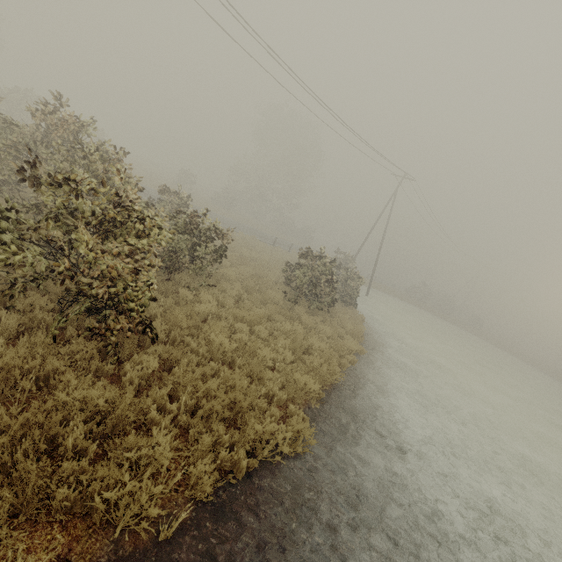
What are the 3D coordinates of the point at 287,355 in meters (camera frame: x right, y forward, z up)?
(0.18, 7.59, -2.01)

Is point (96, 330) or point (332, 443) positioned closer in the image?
point (96, 330)

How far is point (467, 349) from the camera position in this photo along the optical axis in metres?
28.0

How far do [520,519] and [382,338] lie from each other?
953 centimetres

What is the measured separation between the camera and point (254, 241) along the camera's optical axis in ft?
80.6

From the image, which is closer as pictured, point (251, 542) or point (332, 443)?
point (251, 542)

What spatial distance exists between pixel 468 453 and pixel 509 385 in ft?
58.5

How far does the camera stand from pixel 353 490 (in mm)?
5090

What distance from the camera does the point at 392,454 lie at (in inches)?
261

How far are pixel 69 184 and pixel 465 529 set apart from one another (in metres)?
9.56

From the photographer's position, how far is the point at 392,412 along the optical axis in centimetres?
851

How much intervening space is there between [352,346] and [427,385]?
463 centimetres

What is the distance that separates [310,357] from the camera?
802 cm

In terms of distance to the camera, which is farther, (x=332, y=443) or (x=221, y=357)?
(x=221, y=357)

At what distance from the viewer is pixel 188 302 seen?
8188 mm

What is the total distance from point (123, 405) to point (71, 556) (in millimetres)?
1480

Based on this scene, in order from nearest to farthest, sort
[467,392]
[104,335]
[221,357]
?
[104,335] < [221,357] < [467,392]

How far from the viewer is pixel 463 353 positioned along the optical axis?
2506 centimetres

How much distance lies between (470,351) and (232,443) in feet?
100

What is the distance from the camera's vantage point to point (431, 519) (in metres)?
5.37

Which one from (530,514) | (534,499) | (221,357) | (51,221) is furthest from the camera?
(534,499)

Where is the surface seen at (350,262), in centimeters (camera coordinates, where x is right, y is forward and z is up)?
(687, 2764, 177)
